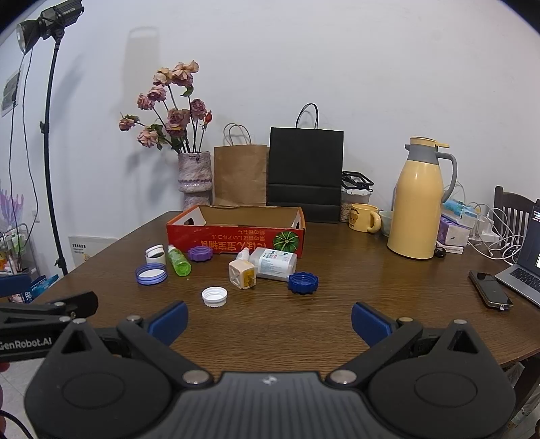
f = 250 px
By my estimate, the red cardboard box at (236, 236) is 56.2 cm from the camera.
The camera's distance to the dark blue cap at (303, 282) comes out to 44.0 cm.
The range from the camera to the wide blue-rimmed lid at (151, 274) is 46.2 cm.
The image puts the white cap at (214, 296) at a depth of 38.9 cm.
The surface at (69, 328) sits 6.5 cm from the camera.
The straight-line distance between the beige plug cube at (242, 274) and the dark blue cap at (303, 282) is 10.8 cm.
Between the purple cap at (200, 253) and the beige plug cube at (242, 274), the more distant from the lens is the purple cap.
